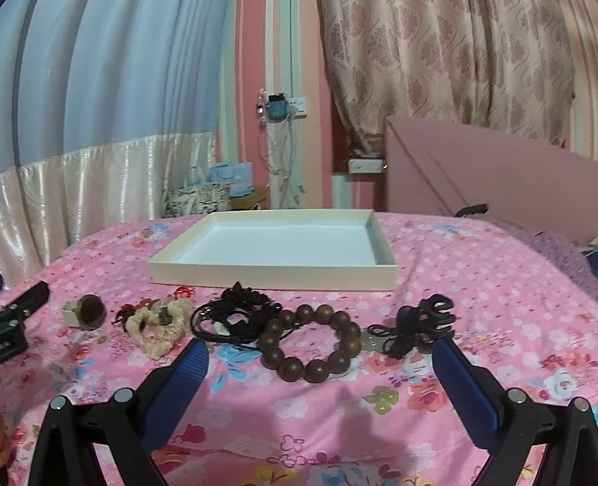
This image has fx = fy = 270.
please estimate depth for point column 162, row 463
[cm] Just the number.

11.4

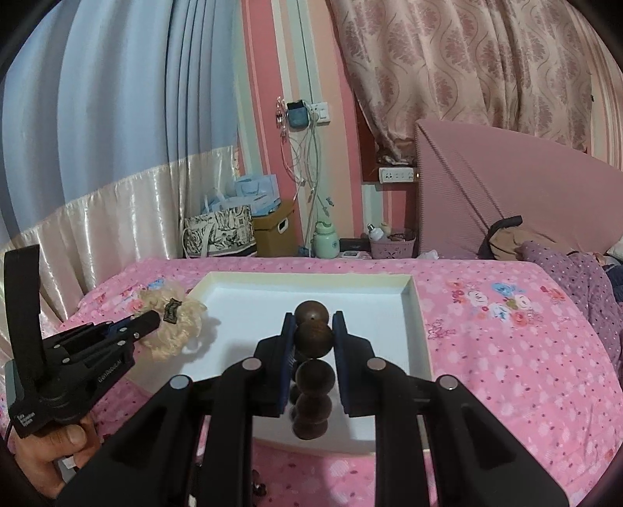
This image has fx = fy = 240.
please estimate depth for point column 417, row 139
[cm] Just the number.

76.0

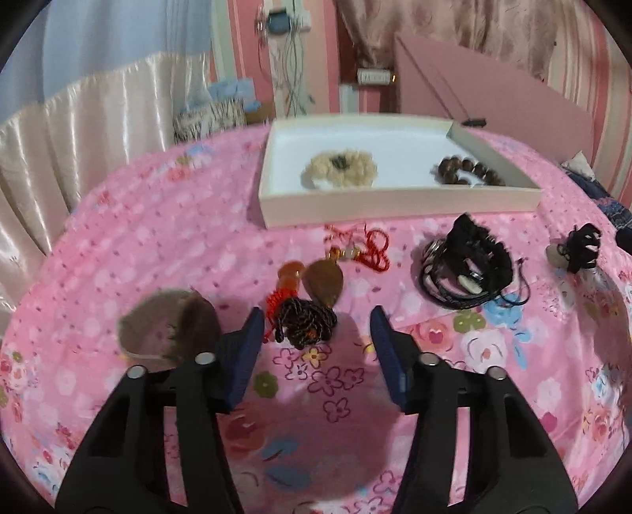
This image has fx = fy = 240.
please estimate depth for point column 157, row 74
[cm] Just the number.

36.5

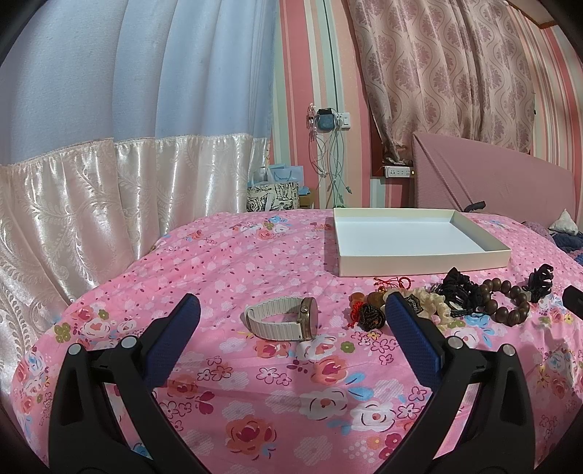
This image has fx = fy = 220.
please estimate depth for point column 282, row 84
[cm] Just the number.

105.1

